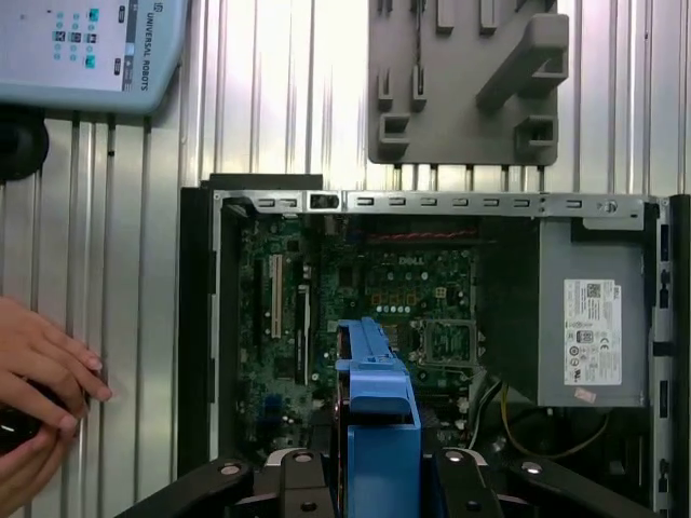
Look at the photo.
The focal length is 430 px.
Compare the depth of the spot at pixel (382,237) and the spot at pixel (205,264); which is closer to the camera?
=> the spot at pixel (205,264)
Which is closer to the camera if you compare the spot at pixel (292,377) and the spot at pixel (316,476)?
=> the spot at pixel (316,476)
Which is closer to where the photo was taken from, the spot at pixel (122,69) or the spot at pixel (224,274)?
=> the spot at pixel (224,274)
